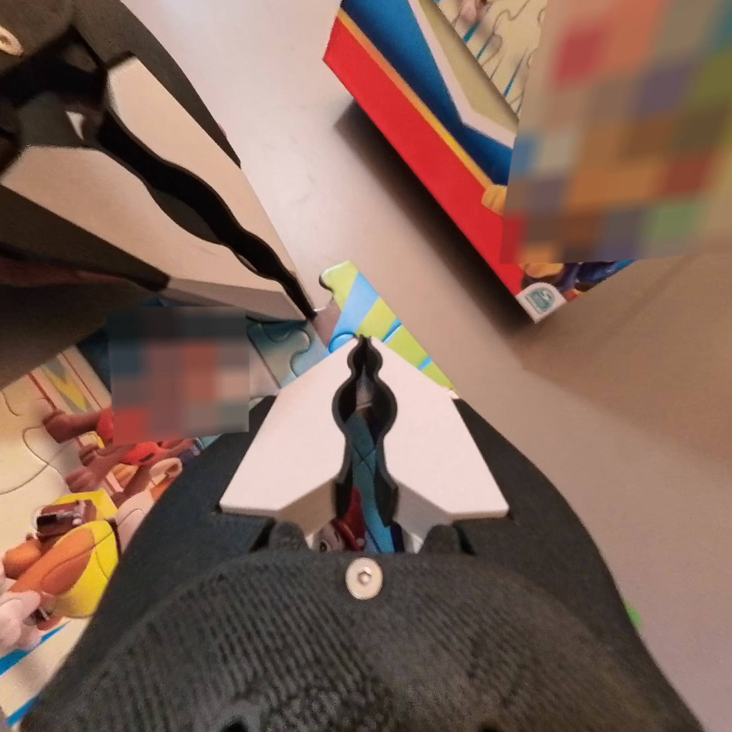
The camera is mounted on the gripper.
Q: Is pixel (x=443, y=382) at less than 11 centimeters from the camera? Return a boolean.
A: false
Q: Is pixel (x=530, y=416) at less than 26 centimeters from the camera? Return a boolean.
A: true
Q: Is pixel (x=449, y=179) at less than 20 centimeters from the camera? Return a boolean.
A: true
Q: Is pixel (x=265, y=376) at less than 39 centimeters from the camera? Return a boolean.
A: true
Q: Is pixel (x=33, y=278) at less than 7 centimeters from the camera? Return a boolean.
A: false
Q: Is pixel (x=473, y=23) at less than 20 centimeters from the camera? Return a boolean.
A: true
